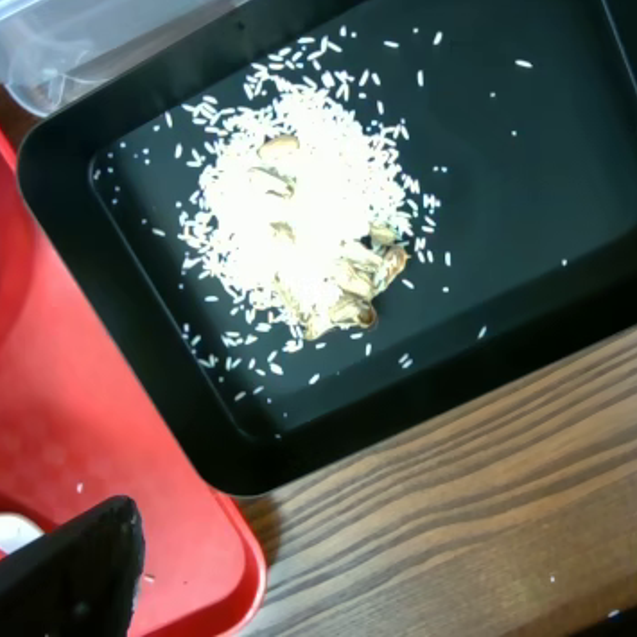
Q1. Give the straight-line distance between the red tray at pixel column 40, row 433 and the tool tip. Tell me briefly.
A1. Roughly 28.1 centimetres.

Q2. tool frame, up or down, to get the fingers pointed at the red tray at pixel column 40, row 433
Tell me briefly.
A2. Shift down.

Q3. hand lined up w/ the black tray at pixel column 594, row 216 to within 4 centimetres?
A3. no

